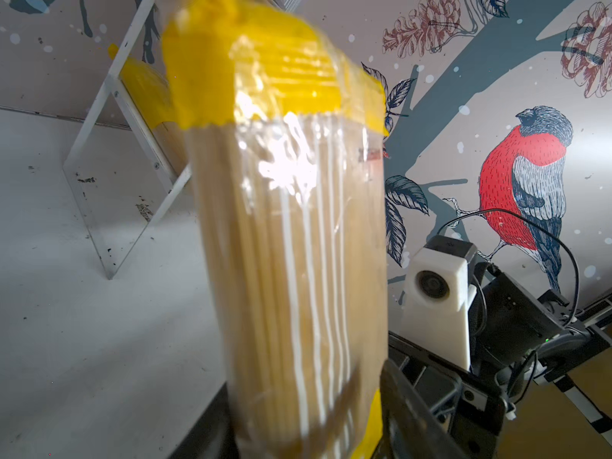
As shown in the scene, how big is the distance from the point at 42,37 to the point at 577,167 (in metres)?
1.011

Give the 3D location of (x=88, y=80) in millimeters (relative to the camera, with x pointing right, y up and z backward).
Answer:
(-412, 265, -498)

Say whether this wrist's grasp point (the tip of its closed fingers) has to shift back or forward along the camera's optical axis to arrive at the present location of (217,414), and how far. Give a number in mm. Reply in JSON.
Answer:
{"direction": "back", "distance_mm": 24}

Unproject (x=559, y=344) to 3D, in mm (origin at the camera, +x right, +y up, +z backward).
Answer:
(348, -147, -345)

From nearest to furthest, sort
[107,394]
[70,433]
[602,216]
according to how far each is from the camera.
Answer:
[70,433]
[107,394]
[602,216]

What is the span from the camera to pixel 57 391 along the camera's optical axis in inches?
9.79

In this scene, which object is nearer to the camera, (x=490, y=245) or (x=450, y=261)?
(x=450, y=261)

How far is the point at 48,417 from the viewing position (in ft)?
0.771

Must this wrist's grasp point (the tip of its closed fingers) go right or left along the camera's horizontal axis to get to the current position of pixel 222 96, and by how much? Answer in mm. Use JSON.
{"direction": "left", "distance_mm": 17}

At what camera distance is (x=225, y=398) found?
75 mm

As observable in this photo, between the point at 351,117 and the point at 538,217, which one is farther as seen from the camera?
the point at 538,217

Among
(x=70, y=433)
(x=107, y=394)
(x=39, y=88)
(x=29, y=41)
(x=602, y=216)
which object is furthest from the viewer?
(x=602, y=216)

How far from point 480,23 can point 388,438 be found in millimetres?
738

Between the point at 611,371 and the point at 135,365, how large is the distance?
3.052 feet

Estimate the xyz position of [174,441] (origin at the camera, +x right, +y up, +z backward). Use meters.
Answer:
(-0.139, -0.211, -0.284)

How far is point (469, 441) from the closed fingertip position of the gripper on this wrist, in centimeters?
15.4

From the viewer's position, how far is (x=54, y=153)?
1.359 ft

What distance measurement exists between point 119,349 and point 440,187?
26.21 inches

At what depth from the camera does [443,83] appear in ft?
1.882

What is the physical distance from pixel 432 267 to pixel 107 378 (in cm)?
33.5

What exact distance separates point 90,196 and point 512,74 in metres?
0.826

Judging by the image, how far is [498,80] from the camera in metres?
0.540

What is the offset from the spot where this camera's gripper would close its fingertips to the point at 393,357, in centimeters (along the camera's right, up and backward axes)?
(5.9, -3.5, -8.7)

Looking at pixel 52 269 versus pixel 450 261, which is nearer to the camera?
pixel 450 261

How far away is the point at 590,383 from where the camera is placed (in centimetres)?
57.6

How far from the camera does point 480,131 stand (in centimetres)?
56.9

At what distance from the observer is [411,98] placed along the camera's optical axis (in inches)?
23.64
